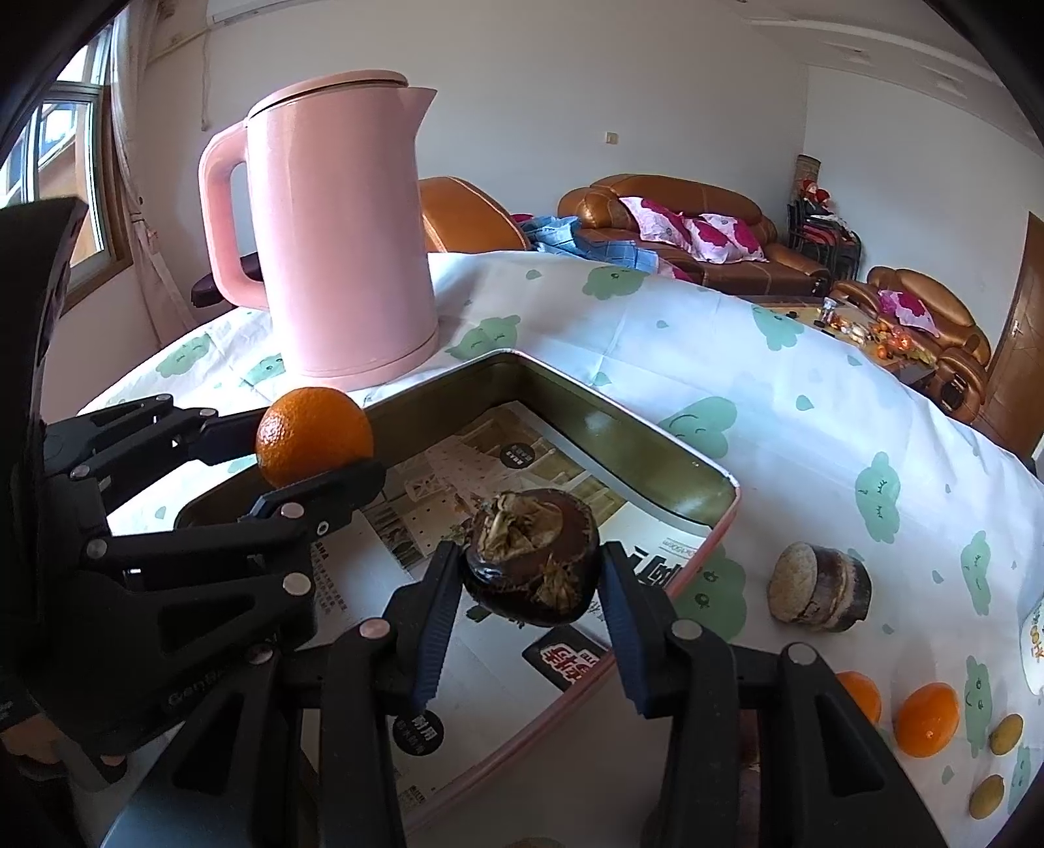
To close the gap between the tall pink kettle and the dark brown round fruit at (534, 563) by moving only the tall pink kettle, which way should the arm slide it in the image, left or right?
right

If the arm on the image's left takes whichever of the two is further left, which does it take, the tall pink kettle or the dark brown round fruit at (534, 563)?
the tall pink kettle

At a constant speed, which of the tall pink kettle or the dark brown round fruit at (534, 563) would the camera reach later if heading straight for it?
the tall pink kettle

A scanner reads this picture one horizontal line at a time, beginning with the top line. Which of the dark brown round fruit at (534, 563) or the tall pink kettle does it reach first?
the tall pink kettle

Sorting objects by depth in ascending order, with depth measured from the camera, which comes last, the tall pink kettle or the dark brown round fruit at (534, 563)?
the tall pink kettle

